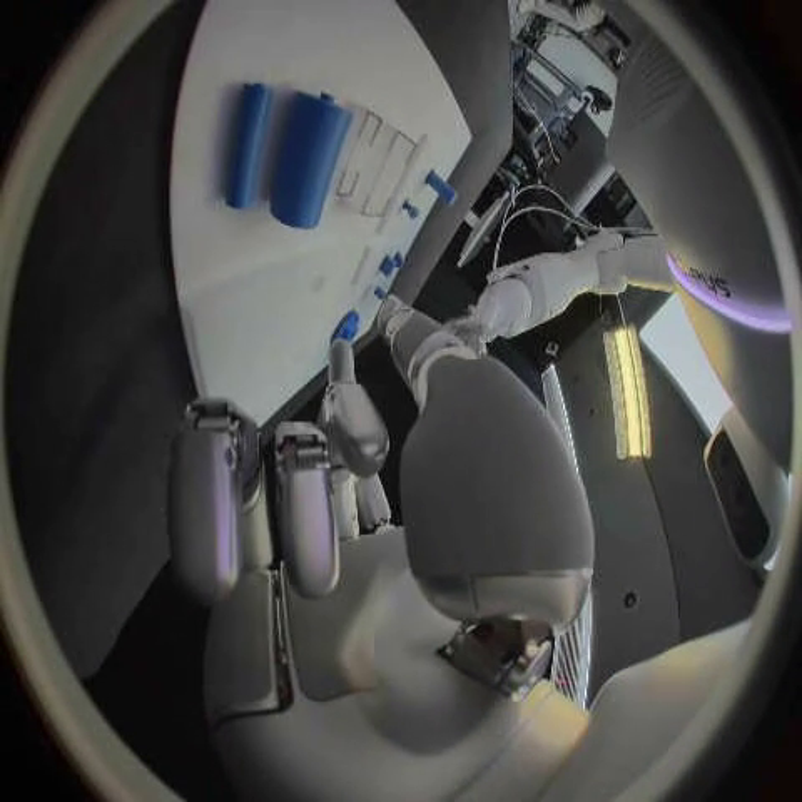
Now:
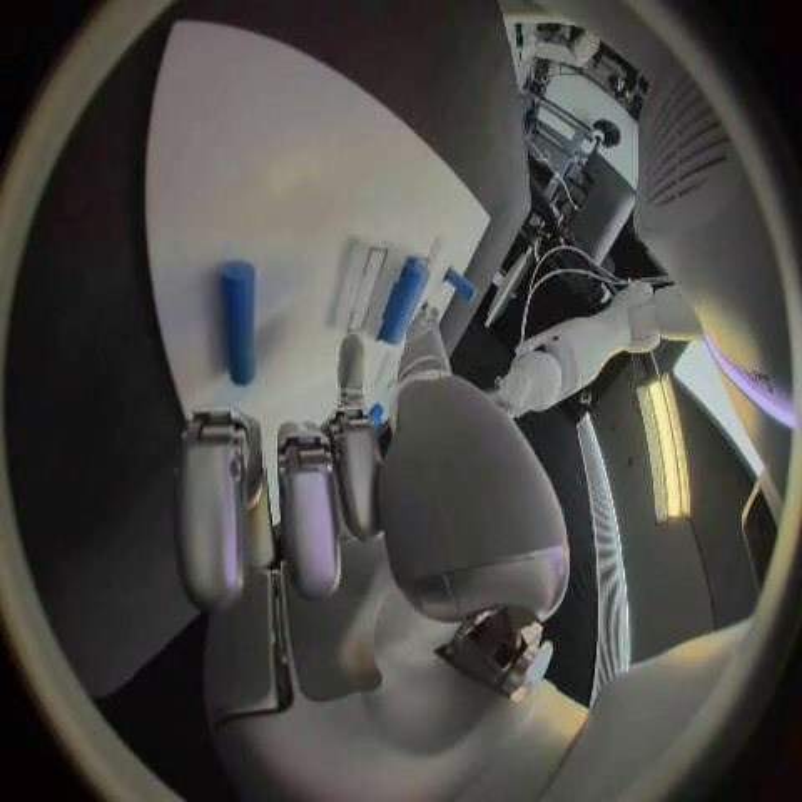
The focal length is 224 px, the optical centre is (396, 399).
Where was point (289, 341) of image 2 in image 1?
hidden
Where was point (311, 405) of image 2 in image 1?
[293, 277]
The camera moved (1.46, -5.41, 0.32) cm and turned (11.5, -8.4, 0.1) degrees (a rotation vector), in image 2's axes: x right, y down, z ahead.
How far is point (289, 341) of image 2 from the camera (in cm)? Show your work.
Match in image 1: hidden, so can't triangulate
Estimated depth ≈ 13.5 cm
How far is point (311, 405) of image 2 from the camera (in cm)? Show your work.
Match in image 1: (293, 277)
Lens distortion: too large to triangulate
Estimated depth ≈ 20.3 cm
